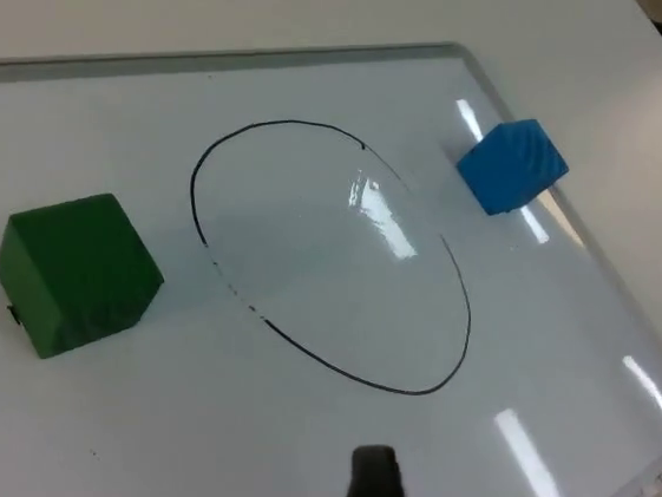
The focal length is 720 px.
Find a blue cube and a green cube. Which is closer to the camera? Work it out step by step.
Blue cube: at (516, 162), depth ≈ 52.2 cm
Green cube: at (80, 278), depth ≈ 30.5 cm
Comparison: 30.5 < 52.2
Closer: green cube
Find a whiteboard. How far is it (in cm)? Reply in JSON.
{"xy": [188, 439], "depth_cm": 35.0}
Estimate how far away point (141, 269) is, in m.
0.32
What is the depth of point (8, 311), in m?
0.34
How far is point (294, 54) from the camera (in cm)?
53.4
